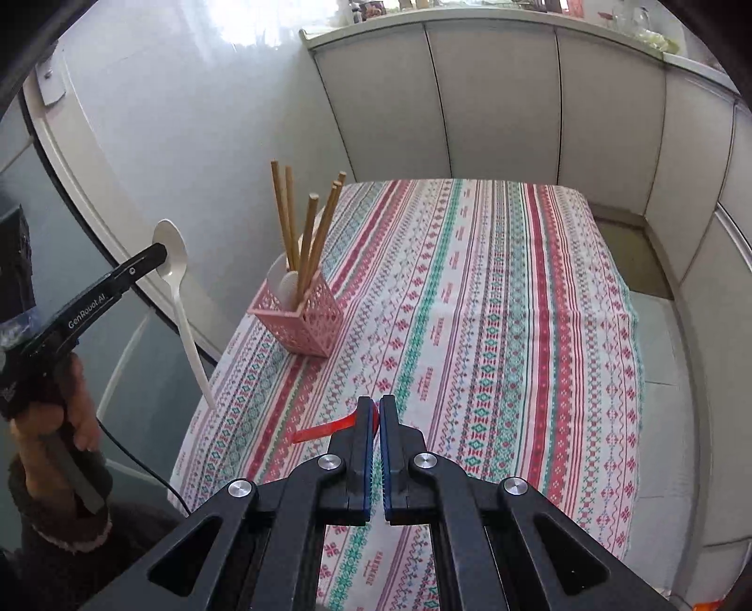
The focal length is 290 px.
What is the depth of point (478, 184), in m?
0.546
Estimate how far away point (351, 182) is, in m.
1.072
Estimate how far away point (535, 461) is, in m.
0.243
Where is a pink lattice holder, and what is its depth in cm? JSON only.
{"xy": [309, 329], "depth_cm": 32.5}
